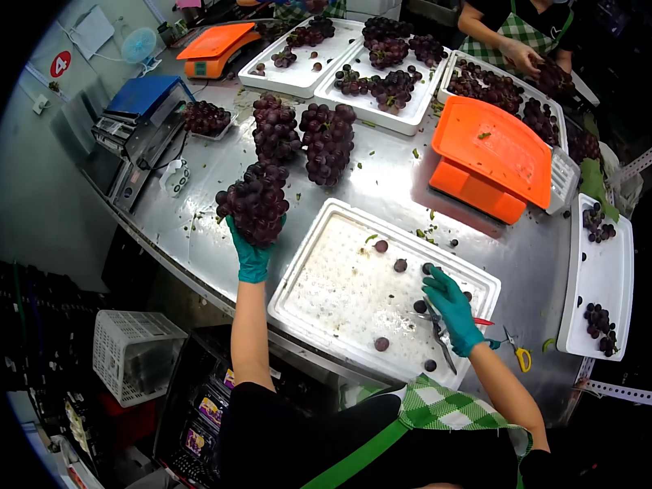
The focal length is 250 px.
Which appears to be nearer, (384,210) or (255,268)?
(255,268)

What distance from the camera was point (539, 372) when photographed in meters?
0.406

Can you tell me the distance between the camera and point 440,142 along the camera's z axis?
454mm

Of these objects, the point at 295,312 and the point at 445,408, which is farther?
the point at 295,312

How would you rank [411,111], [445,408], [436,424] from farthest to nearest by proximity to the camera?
[411,111], [445,408], [436,424]

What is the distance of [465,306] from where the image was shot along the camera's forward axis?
13.24 inches

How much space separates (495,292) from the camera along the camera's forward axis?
17.28 inches

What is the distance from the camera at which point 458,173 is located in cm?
47.3

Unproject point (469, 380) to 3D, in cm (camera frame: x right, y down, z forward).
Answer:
(28.6, 28.3, 39.6)

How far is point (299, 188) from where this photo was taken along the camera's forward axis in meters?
0.596

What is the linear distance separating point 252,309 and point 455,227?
18.38 inches

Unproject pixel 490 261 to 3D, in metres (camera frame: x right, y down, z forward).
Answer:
(0.384, 0.038, 0.496)

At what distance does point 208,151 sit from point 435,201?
66.9 centimetres

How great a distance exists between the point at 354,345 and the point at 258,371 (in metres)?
0.220

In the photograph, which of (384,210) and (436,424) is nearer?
(436,424)

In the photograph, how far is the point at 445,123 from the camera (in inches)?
18.20

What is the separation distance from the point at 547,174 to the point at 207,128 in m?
0.945

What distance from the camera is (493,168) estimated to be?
0.428 meters

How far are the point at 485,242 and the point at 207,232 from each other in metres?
0.694

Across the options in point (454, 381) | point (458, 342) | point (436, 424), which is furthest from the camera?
point (454, 381)

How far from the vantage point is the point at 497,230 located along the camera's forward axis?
1.679 ft

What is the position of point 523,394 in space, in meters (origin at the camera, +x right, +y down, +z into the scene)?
(0.279, 0.223, 0.228)

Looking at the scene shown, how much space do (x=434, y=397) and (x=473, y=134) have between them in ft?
1.718
